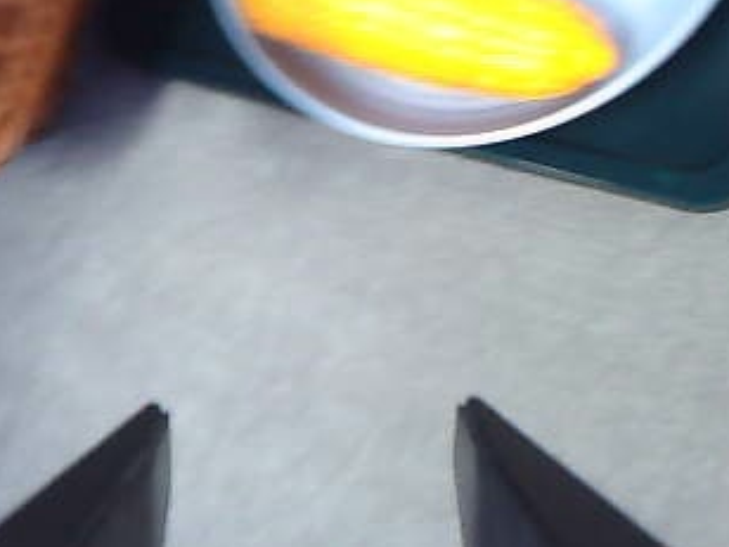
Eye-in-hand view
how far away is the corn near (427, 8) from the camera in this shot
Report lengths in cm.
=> 35.1
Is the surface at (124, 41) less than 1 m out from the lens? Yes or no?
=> Yes
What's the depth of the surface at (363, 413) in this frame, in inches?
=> 14.9
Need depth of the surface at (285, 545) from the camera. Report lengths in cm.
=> 37.8
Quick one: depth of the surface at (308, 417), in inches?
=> 15.1
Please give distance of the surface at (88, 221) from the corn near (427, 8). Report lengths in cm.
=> 16.6
